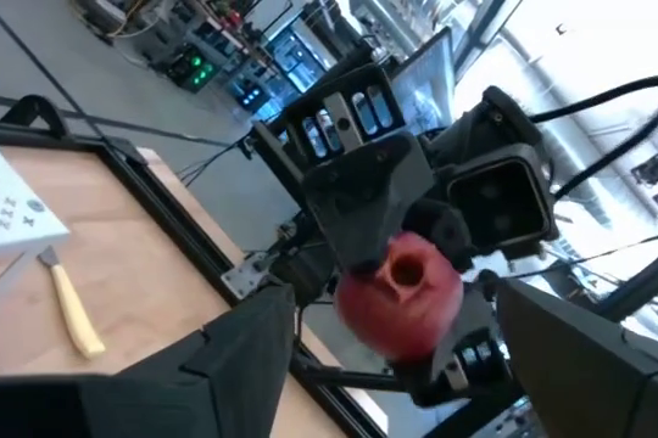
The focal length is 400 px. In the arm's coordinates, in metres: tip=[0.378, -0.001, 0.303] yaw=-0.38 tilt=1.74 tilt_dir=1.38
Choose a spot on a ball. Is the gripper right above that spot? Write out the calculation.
Ball: at (397, 296)
Spot straight below the gripper: below the picture
Gap right in the picture ≈ 0.006 m
Gap up in the picture ≈ 0.017 m
Picture right, in the arm's axes = (cos(yaw), sin(yaw)) = (cos(-0.38), sin(-0.38)) = (0.929, -0.371)
Picture up, in the arm's axes = (-sin(yaw), cos(yaw)) = (0.371, 0.929)
Move = gap right * picture right + gap up * picture up = 0.006 * (0.929, -0.371) + 0.017 * (0.371, 0.929) = (0.012, 0.014) m
Target = tip + move = (0.378, -0.001) + (0.012, 0.014) = (0.390, 0.013) m
Distance to move = sqrt(0.012^2 + 0.014^2) = 0.018 m
Lined up (within 0.02 m)? 0.018 < 0.02, so yes
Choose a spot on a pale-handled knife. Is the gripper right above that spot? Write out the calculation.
Pale-handled knife: at (72, 305)
Spot straight below the gripper: below the picture
Gap right in the picture ≈ -0.124 m
Gap up in the picture ≈ 0.265 m
Picture right, in the arm's axes = (cos(yaw), sin(yaw)) = (cos(-0.38), sin(-0.38)) = (0.929, -0.371)
Picture up, in the arm's axes = (-sin(yaw), cos(yaw)) = (0.371, 0.929)
Move = gap right * picture right + gap up * picture up = -0.124 * (0.929, -0.371) + 0.265 * (0.371, 0.929) = (-0.017, 0.292) m
Target = tip + move = (0.378, -0.001) + (-0.017, 0.292) = (0.361, 0.291) m
Distance to move = sqrt((-0.017)^2 + 0.292^2) = 0.292 m
Lined up (within 0.02 m)? 0.292 >= 0.02, so no
